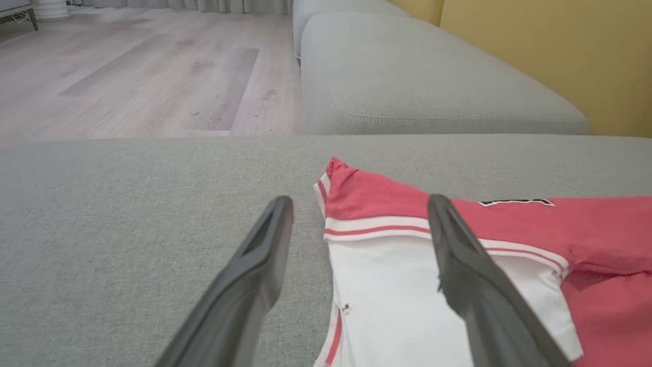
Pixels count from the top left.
> How far does the camera sit from point (x=238, y=348)? Reply in plain English.
66 mm from the camera.
> Camera-to-grey seat at (x=416, y=70) range? Reply in plain English. Write "n/a" for anything that's not in the picture.
Depth: 708 mm.
> What's the spatial distance between point (x=53, y=119) and point (x=50, y=114)? Reply in plain English.
They're about 47 mm apart.
> Can you tell how far the garment at (x=650, y=248) is from the camera? Reply in plain English. Write "n/a" for anything that's not in the picture.
223 mm.
